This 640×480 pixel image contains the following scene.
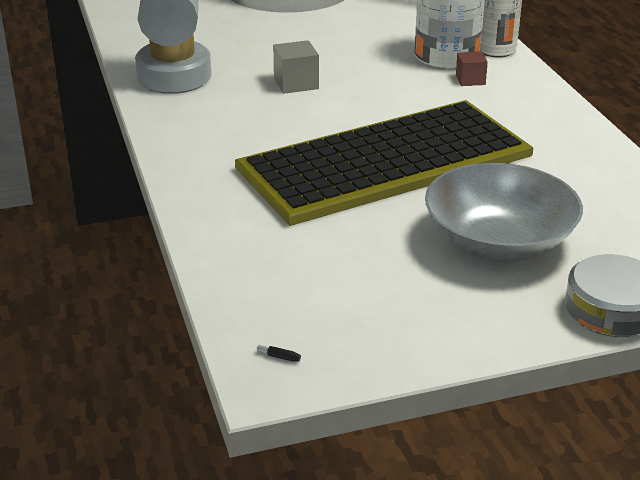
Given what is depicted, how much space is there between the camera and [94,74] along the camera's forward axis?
8.707ft

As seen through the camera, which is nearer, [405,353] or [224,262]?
[405,353]

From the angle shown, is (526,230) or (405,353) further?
(526,230)

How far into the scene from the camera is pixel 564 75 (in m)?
3.595

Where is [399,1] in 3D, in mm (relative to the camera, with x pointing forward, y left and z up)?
(1615, -115, 344)

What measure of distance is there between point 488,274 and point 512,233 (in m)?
0.071

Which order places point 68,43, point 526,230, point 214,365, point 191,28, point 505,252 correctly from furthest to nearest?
point 68,43
point 191,28
point 526,230
point 505,252
point 214,365

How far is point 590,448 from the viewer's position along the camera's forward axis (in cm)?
219.7

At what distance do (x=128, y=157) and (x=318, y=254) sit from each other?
179.6 centimetres

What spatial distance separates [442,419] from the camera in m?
2.266

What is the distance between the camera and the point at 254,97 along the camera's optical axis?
1.360 m

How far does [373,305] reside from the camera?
3.326 ft

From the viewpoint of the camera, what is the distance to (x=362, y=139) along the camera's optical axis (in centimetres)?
124.3

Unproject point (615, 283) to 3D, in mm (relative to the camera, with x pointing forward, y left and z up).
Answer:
(982, -259, -38)

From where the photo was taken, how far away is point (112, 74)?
1414mm

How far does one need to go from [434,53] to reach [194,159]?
1.192 ft

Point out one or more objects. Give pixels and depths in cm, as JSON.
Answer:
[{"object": "plug", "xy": [279, 353], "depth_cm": 94.6}, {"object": "bowl", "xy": [503, 210], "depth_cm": 113.4}]

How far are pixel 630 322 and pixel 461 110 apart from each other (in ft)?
1.359
